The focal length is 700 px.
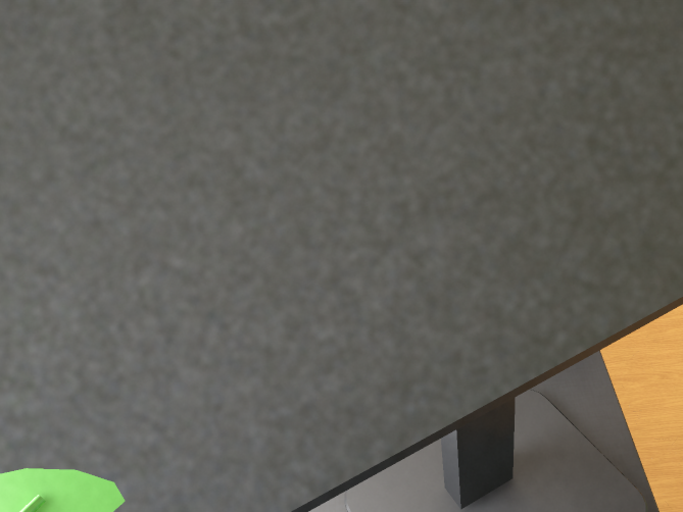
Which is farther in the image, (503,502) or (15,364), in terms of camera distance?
(503,502)

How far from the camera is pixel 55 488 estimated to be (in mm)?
261

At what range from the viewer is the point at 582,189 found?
0.43 metres

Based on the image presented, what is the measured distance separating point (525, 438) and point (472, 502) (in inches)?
3.29

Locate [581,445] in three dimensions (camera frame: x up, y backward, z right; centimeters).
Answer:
(-17.1, -62.8, 21.7)

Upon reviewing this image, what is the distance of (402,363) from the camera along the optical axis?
438 millimetres

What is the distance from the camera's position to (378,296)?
1.299ft

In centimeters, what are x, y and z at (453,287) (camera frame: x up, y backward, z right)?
(-1.9, -42.2, 6.8)

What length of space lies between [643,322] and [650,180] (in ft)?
0.49

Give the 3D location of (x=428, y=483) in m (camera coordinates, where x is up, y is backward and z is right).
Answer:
(-0.202, -0.621, 0.077)

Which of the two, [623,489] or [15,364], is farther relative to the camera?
[623,489]

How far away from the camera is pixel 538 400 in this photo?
672 mm

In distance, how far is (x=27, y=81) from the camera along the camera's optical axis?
0.25 m

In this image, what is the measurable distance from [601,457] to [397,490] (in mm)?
183

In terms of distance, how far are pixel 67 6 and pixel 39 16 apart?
0.033 ft

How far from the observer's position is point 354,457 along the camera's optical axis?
467 millimetres

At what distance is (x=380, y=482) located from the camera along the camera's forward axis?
629mm

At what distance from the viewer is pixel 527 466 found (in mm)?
619

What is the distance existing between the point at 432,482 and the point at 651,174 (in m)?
0.33

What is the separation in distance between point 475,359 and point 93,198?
0.921ft
